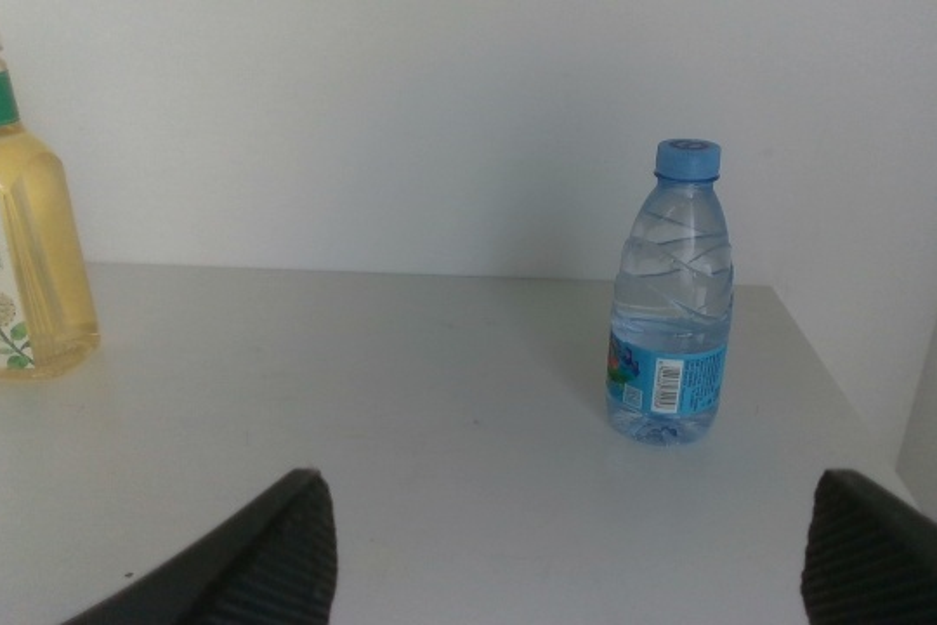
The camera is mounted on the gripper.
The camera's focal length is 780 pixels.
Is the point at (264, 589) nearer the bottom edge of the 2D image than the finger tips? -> Yes
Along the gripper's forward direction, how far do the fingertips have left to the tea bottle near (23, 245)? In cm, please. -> About 33.2 cm
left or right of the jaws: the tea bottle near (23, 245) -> Left
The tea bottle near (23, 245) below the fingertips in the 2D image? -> No
